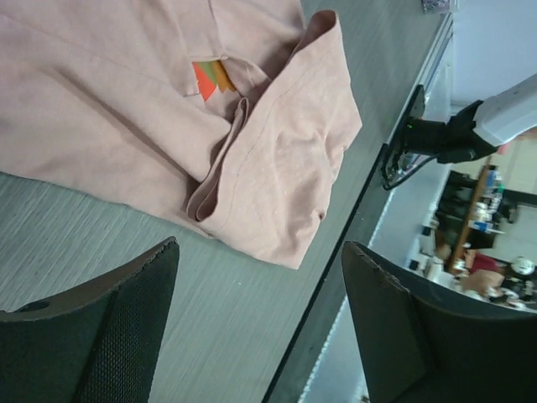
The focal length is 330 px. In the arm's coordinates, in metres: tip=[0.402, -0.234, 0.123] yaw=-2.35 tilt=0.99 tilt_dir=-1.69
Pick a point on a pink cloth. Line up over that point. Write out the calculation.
Pink cloth: at (105, 117)
Going straight down, the gripper lands at: (141, 199)
Gap right in the image ≈ -0.017 m
Gap up in the image ≈ 0.051 m
Image right, in the arm's axes = (cos(yaw), sin(yaw)) = (cos(-2.35), sin(-2.35)) = (-0.703, -0.711)
Image up, in the arm's axes = (-sin(yaw), cos(yaw)) = (0.711, -0.703)
Move = gap right × image right + gap up × image up = -0.017 × (-0.703, -0.711) + 0.051 × (0.711, -0.703) = (0.048, -0.024) m
Target = tip + move = (0.402, -0.234) + (0.048, -0.024) = (0.450, -0.258) m
Distance to move = √(0.048² + (-0.024)²) = 0.054 m
Already lined up (within 0.02 m)? 0.054 ≥ 0.02, so no
